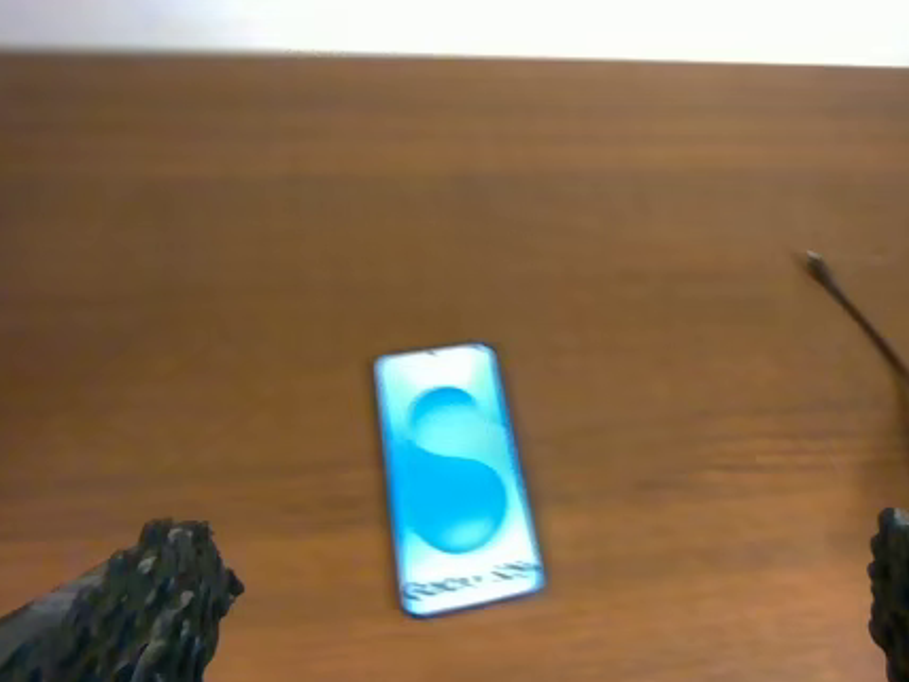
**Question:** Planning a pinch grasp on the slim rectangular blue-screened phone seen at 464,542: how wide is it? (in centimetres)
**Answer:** 7.5 cm

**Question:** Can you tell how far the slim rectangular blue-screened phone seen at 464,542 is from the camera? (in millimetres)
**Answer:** 376 mm

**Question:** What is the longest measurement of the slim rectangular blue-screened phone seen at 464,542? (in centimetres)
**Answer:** 15.4 cm

